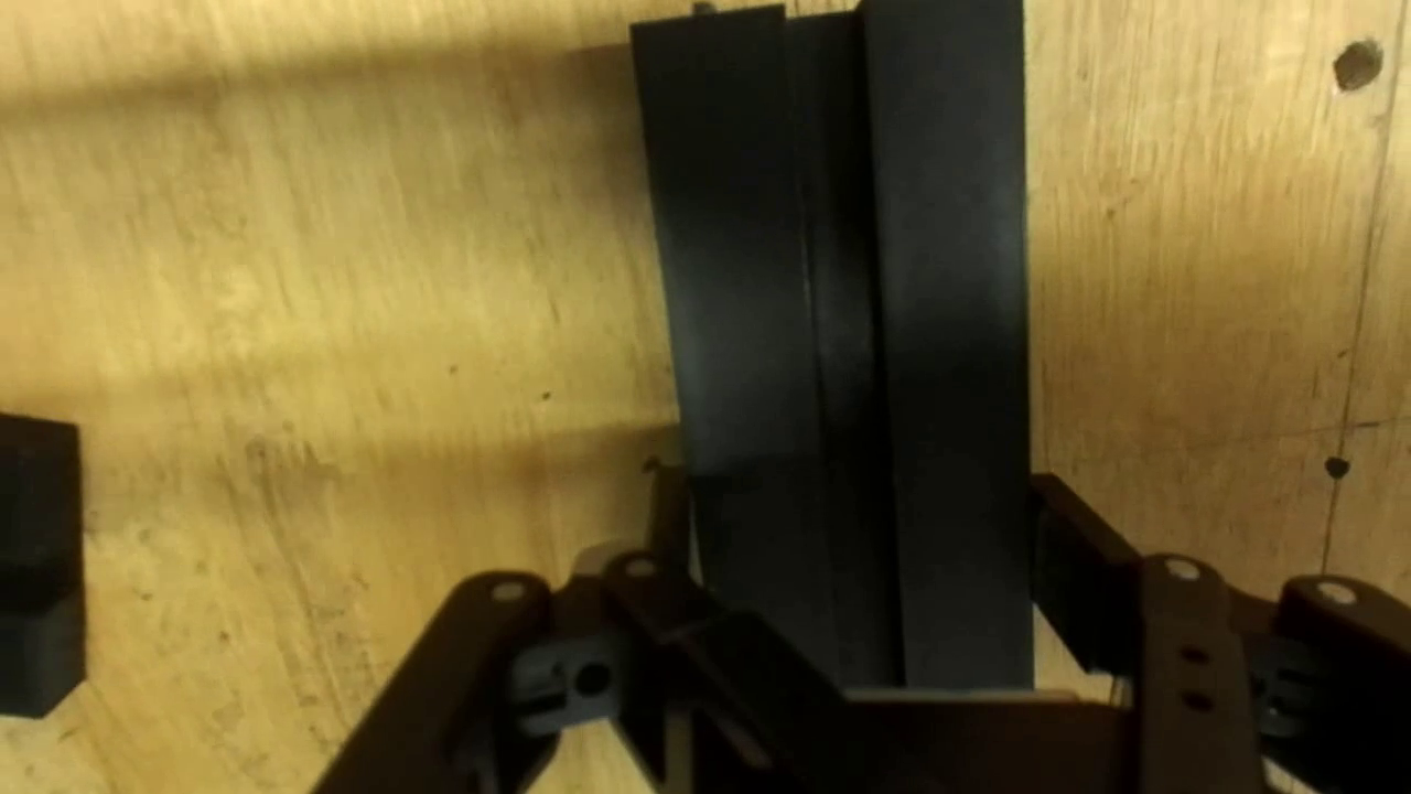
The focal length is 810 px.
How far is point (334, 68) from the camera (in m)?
0.15
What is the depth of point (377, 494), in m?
0.18
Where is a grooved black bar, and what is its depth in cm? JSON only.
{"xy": [943, 45], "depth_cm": 12.9}
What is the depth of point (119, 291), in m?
0.16
